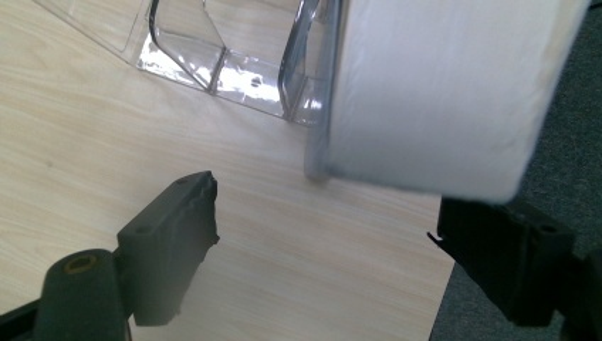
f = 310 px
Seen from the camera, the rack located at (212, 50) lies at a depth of 273mm.
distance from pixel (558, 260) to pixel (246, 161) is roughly 251mm
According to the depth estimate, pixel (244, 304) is 290mm from the camera.
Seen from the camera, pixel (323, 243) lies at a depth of 289mm.
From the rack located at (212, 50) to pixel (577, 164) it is 1142mm.
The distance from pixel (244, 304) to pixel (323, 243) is 94mm.
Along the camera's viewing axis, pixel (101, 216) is 294mm out.
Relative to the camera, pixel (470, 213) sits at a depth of 84mm.
